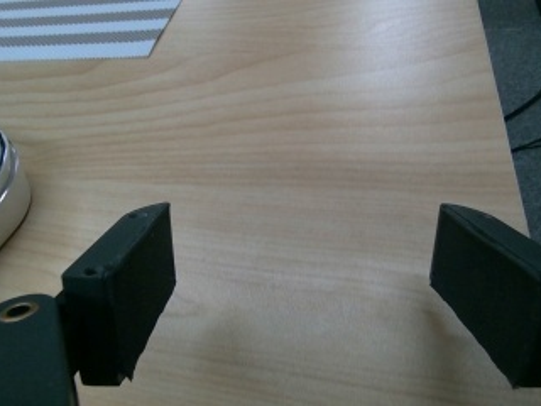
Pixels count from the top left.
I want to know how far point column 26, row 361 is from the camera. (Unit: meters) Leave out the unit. 0.052
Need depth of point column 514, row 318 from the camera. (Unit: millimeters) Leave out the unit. 67
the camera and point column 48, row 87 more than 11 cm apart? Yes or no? yes
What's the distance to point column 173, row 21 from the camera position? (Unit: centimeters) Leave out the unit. 22.2
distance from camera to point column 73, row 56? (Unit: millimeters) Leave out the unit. 219
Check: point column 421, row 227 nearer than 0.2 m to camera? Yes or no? yes
